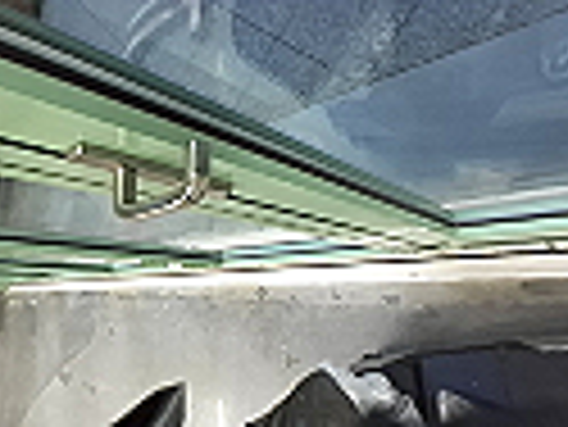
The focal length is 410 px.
checking depth order, the point at (470,283) or the point at (29,342) nearer the camera? point at (470,283)
depth from camera for the point at (97,243)
Use mm. Digits only. 1235
The point at (402,388) is how far from the camera (mm)? Digits only. 997
From this vantage point, how far off is the point at (247,329) (mm)? Digits only. 1666
The point at (6,115) is how far from the camera (mm)? Digits only. 319
